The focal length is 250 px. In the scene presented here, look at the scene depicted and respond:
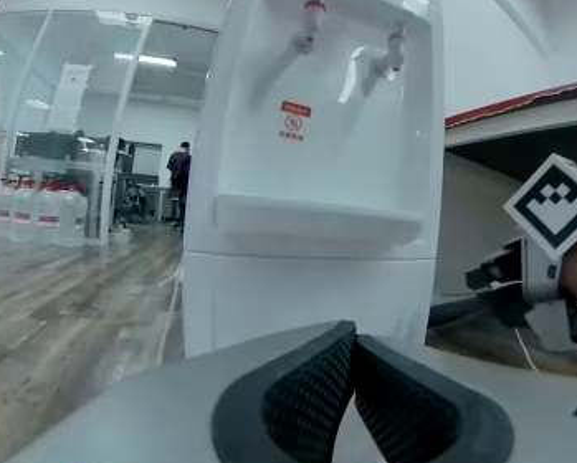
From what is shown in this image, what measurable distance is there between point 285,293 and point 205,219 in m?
0.107

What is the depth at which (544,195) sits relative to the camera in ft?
0.416

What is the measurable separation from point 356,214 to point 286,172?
3.53 inches

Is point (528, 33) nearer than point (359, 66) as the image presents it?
No

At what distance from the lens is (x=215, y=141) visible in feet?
0.764

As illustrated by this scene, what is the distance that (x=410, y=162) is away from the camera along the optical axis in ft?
0.955

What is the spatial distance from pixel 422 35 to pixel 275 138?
26.7cm

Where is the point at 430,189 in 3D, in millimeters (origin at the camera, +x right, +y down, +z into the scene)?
(179, -53, 278)

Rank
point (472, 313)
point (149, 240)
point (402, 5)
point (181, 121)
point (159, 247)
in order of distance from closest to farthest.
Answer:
point (402, 5) < point (472, 313) < point (159, 247) < point (149, 240) < point (181, 121)

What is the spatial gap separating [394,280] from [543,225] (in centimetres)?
18.0

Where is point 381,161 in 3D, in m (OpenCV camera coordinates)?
(0.116, -0.090, 0.293)

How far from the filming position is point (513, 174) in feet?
2.787

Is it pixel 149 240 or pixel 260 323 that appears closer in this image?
pixel 260 323

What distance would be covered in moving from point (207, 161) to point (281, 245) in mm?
108

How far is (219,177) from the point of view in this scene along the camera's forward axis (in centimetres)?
23.8

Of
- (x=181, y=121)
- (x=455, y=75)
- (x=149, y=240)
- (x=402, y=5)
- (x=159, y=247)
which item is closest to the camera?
(x=402, y=5)

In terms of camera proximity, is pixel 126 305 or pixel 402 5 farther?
pixel 126 305

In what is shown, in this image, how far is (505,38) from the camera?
972mm

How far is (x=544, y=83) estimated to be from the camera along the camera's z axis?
1.179 metres

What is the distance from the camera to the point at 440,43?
258 mm

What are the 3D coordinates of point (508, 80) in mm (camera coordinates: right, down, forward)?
(1319, -957, 993)

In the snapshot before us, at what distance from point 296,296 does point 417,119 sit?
272 mm

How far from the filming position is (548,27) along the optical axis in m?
1.141
